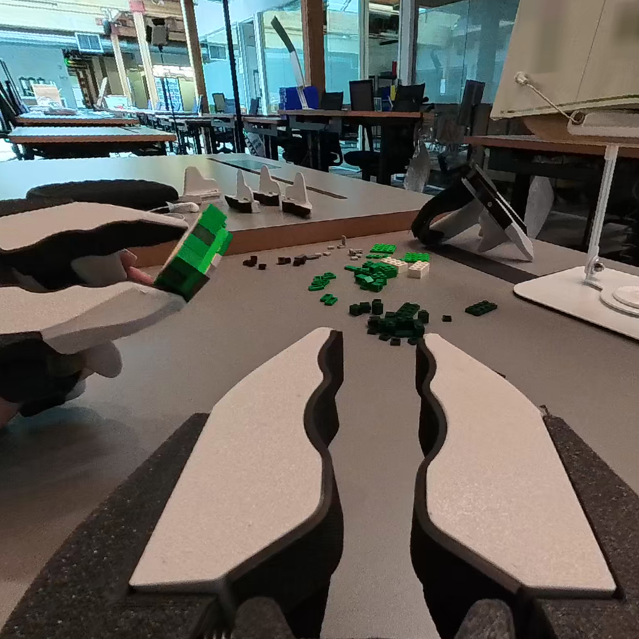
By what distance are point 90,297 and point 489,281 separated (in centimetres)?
41.7

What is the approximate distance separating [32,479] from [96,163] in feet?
4.507

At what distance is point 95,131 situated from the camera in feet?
9.316

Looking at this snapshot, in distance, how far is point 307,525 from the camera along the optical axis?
0.068m

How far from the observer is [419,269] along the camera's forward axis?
0.518 meters

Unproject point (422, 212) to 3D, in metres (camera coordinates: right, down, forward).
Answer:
(0.149, -0.148, 0.629)

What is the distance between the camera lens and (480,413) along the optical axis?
8.9 centimetres

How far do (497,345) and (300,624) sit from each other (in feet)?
0.883

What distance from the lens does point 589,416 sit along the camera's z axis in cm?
26.2

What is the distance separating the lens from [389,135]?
11.528 ft

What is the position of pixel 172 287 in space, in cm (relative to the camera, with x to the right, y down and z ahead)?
(-6.3, -1.3, 21.2)

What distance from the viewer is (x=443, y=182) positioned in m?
4.948

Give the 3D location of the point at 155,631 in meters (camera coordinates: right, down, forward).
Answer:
(-0.021, 0.040, 0.056)

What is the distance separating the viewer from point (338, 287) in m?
0.498

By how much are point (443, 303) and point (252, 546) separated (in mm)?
409

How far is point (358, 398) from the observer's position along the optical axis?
0.979ft
